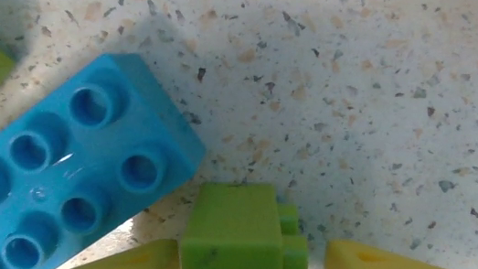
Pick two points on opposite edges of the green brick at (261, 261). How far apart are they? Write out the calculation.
Actual size ≈ 2.5 cm
Edge pixels: (181, 261), (307, 261)
Apparent size = 307 - 181 = 126 px
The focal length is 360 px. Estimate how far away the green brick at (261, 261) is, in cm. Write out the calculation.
Depth = focal length × actual size / apparent size = 360 × 2.5 / 126 = 7.1 cm
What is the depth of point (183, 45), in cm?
9.0
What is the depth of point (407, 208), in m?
0.097
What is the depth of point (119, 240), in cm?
10.1
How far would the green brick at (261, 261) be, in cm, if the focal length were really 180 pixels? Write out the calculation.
Depth = focal length × actual size / apparent size = 180 × 2.5 / 126 = 3.6 cm
